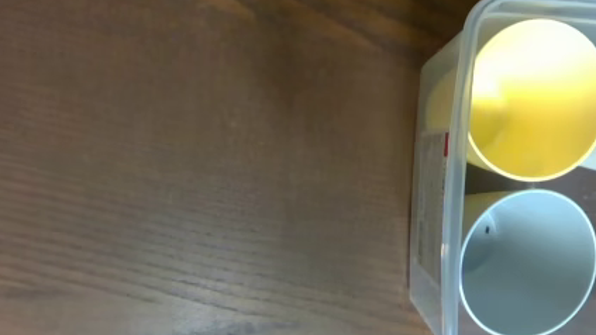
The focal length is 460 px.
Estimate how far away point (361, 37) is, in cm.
28.4
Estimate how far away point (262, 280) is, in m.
0.292
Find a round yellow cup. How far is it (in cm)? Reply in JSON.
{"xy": [541, 76], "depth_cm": 26.5}
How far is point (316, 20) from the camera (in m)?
0.278
